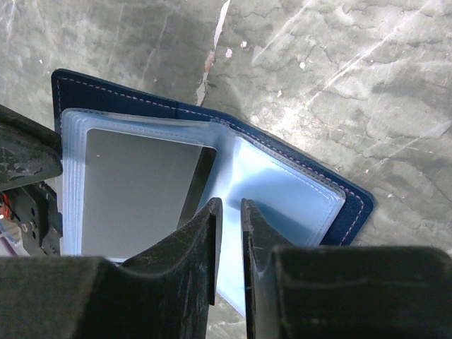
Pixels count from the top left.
Should a helper move the grained navy cover located at 80,91 left or right, as seen here, to put it in line with the gripper? Right
is the wallet located at 162,155 left or right of the grained navy cover located at 80,91 in this picture? Right
Determine whether the wallet located at 162,155 is down or up from the grained navy cover located at 80,91 in the image. Down
